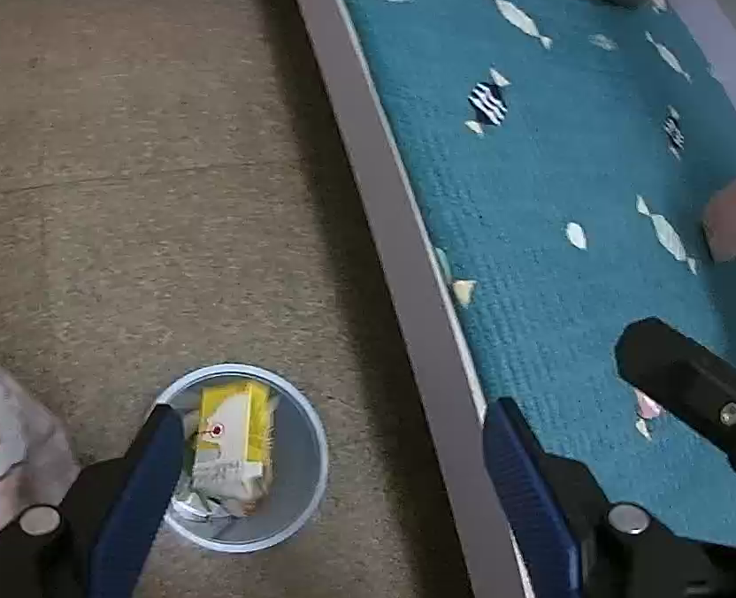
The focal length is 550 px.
> Depth estimate for the spot at pixel (599, 402), please. (Unit: metres) Digits only.
0.693
> Quick one: depth of the spot at pixel (415, 158)? (Unit: metres) Digits only.
0.725
> For my depth test, please say which of the spot at pixel (432, 200) and the spot at pixel (176, 77) is the farther object.
spot at pixel (176, 77)
> I need to know: is the spot at pixel (1, 385) nearer the camera than the spot at pixel (223, 523) is? Yes or no?
yes
> Find the depth of the spot at pixel (75, 418). (Unit: metres) Digits only.
0.818
